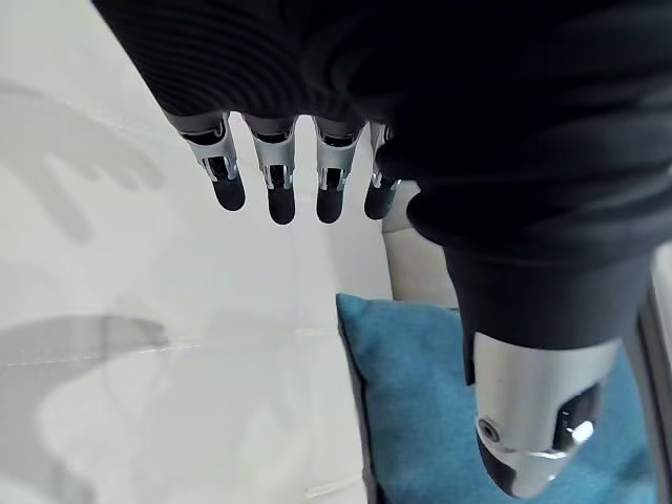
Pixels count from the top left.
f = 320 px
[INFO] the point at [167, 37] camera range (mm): 62
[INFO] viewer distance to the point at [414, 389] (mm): 425
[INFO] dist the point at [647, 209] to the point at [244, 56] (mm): 78
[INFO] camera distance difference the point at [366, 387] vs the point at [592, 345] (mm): 382
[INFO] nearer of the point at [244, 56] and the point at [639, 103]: point at [639, 103]
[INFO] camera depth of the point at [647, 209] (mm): 49
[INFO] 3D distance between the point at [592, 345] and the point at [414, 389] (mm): 400
